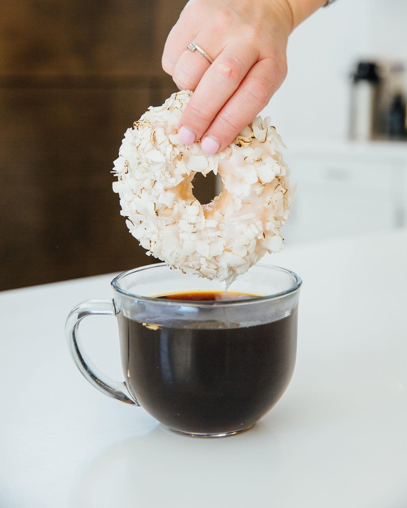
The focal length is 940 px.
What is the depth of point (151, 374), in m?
0.506
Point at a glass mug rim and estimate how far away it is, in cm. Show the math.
Position in the image: (206, 304)
Edges: (112, 287), (298, 288)
Apparent span = √((298 - 112)² + (288 - 287)²) = 186 px
Real span ≈ 9.8 cm
Distance = focal length · real span / apparent span = 940 · 9.8 / 186 = 49.5 cm
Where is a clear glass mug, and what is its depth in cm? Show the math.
Position in the image: (197, 346)
Edges: (69, 344), (295, 348)
Apparent span = √((295 - 69)² + (348 - 344)²) = 226 px
Real span ≈ 12.1 cm
Distance = focal length · real span / apparent span = 940 · 12.1 / 226 = 50.3 cm
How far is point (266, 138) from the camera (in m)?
0.529
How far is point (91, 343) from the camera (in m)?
0.654
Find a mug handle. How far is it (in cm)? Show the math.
Position in the image: (83, 358)
Edges: (79, 304), (114, 398)
Apparent span = √((114 - 79)² + (398 - 304)²) = 100 px
Real span ≈ 5.7 cm
Distance = focal length · real span / apparent span = 940 · 5.7 / 100 = 53.6 cm
